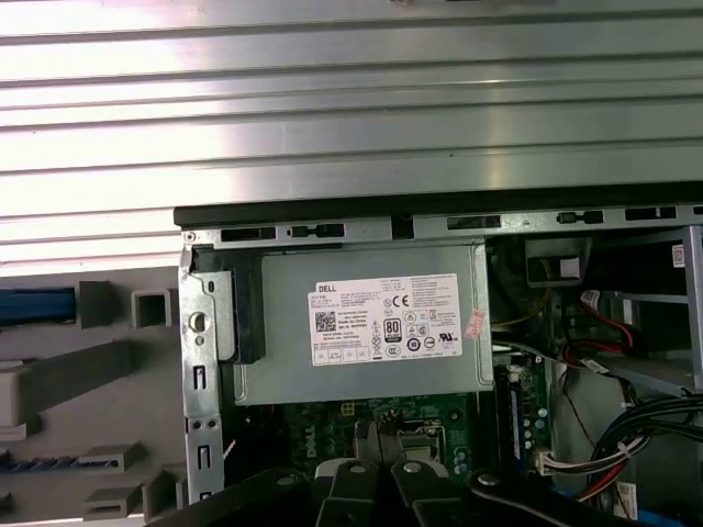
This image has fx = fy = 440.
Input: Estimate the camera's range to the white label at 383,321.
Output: 22.4 cm
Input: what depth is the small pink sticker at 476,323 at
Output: 22.5 cm
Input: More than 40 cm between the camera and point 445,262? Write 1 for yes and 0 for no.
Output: 0
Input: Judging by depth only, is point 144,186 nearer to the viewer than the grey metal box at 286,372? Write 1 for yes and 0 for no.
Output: 0
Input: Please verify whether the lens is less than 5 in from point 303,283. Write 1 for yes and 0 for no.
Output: 0
